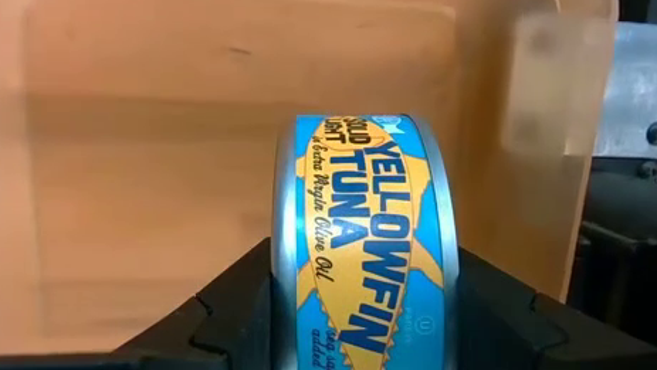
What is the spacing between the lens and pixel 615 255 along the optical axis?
12.4cm

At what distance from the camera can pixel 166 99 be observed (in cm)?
16.9

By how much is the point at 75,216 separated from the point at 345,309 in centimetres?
13.6

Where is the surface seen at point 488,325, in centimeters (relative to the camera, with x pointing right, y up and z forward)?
(2.5, -2.2, 7.2)

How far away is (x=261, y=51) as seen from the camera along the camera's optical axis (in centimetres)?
17.1

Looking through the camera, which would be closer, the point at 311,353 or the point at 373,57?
the point at 311,353

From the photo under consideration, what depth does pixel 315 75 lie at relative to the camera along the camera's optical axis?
176 millimetres

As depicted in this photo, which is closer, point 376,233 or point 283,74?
point 376,233

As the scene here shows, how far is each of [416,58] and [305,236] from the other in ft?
0.396

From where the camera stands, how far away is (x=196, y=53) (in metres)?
0.167

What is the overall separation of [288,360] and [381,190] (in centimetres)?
3.5

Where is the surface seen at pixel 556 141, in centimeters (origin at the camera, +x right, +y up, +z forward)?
(7.2, 1.4, 14.7)

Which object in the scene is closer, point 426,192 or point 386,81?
point 426,192

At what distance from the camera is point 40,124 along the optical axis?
0.164m

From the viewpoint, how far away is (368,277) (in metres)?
0.082

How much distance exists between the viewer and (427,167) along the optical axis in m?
0.092

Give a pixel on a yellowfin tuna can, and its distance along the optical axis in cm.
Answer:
[361,287], 8.2 cm

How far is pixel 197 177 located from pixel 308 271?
10.8cm
